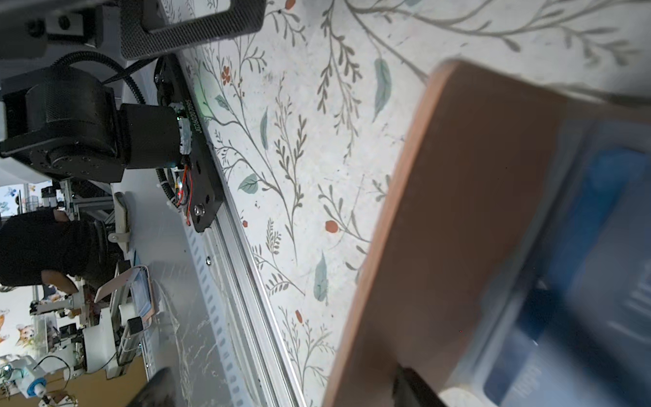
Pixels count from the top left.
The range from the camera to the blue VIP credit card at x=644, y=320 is 96 mm.
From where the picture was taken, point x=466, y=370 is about 134 mm away.
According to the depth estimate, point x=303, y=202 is 209 mm from the camera.
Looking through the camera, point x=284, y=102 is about 215 mm away.
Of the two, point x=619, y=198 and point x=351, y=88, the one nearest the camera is point x=619, y=198.
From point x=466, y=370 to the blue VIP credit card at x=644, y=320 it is 58 mm.
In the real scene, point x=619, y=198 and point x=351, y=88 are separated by 113 mm, point to point.
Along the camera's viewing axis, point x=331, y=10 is 176 mm out.
